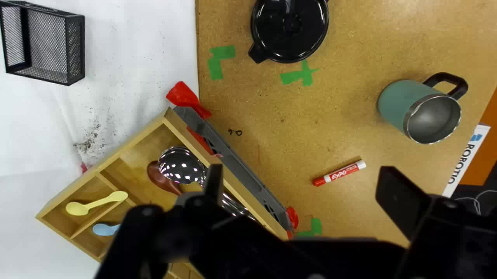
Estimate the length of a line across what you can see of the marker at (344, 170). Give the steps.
Physical size ~ 12.0 cm
Edge pixels: (313, 183), (365, 163)
Size in the image = sqrt((365 - 313)**2 + (183 - 163)**2) = 56 px
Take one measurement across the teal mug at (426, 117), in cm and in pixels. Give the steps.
Physical size ~ 10.7 cm
Edge pixels: (420, 83), (432, 143)
Size in the image = sqrt((432 - 420)**2 + (143 - 83)**2) = 61 px
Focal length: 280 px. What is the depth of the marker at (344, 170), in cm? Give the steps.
Depth = focal length * physical size / size in the image = 280 * 12.0 / 56 = 60.0 cm
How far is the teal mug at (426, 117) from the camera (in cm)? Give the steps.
Depth = focal length * physical size / size in the image = 280 * 10.7 / 61 = 49.1 cm
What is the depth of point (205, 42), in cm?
50.8
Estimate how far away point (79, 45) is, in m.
0.480
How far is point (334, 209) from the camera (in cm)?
69.3
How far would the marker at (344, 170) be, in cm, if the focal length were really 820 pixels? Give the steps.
Depth = focal length * physical size / size in the image = 820 * 12.0 / 56 = 175.7 cm
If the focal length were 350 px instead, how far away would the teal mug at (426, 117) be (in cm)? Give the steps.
Depth = focal length * physical size / size in the image = 350 * 10.7 / 61 = 61.4 cm
